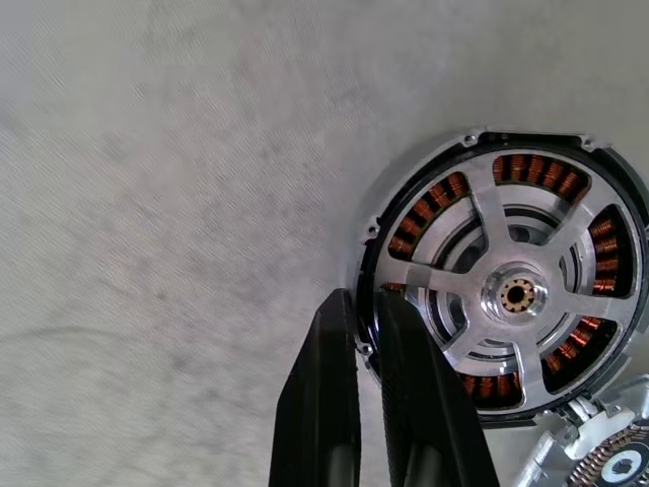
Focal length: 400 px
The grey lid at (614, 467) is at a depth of 0.15 metres.
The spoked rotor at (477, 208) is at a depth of 0.10 metres.
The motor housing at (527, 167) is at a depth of 0.10 metres.
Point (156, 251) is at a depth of 0.12 metres.
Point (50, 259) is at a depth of 0.11 metres.
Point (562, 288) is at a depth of 0.10 metres.
